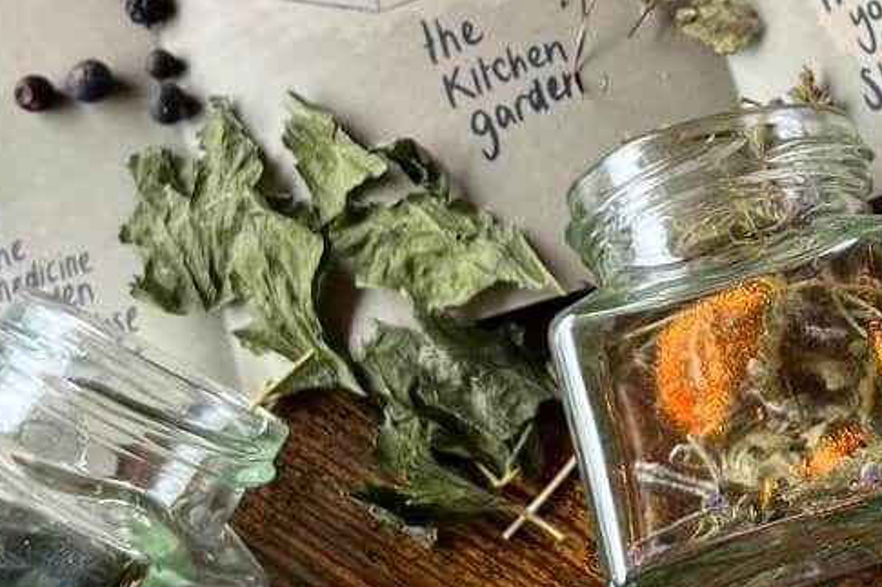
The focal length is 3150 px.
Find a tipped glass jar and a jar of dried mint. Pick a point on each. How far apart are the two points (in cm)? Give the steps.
Tipped glass jar: pixel (757, 368), depth ≈ 44.0 cm
Jar of dried mint: pixel (20, 567), depth ≈ 44.7 cm
Gap in the image plane ≈ 10.9 cm
Depth gap = 44.7 − 44.0 = 0.7 cm
Distance = √(gap in the image plane² + depth gap²) = √(10.9² + 0.7²) = 10.9 cm
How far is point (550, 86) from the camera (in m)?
0.483
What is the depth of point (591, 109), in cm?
48.1
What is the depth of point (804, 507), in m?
0.437
